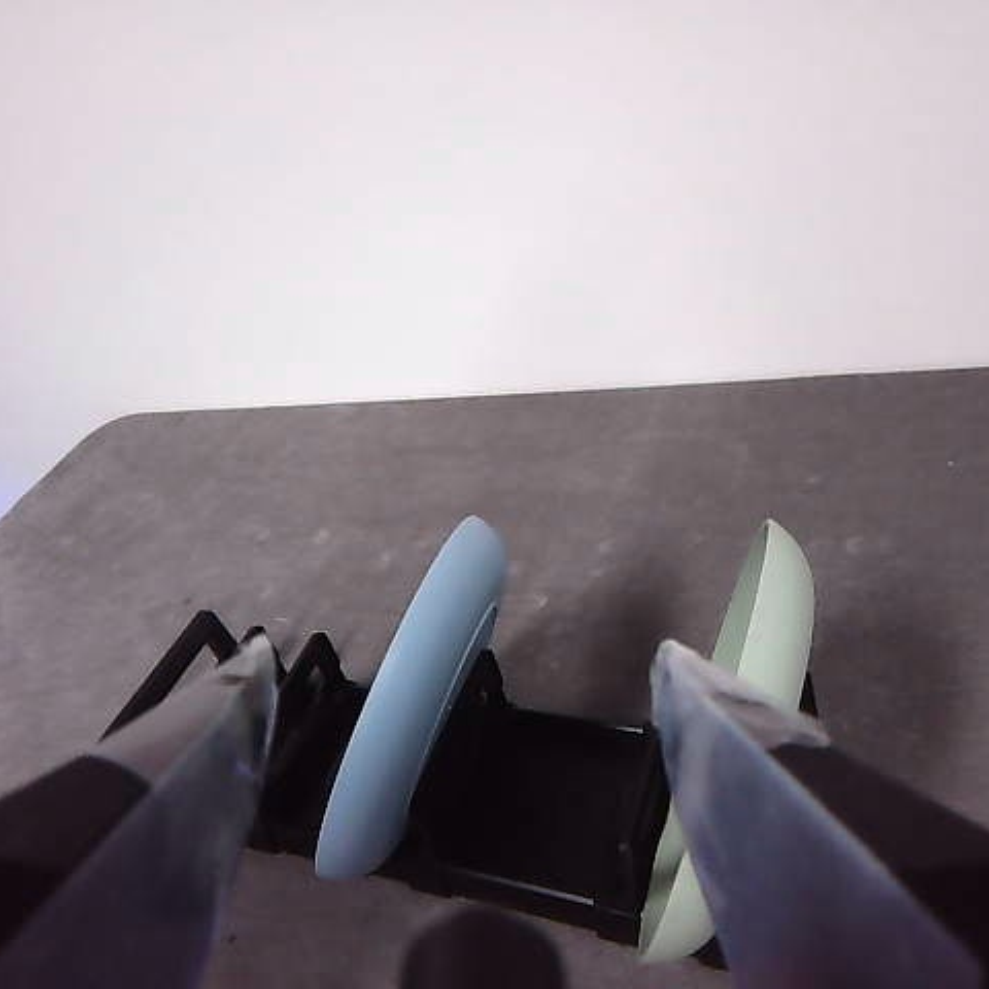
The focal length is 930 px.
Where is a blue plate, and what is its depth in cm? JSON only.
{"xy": [413, 711], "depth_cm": 40.2}
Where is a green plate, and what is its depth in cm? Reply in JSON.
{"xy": [779, 621], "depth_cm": 34.7}
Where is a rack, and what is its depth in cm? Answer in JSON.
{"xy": [514, 792], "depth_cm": 53.6}
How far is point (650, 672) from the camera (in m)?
0.58
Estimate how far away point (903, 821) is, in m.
0.09
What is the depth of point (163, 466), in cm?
97.7
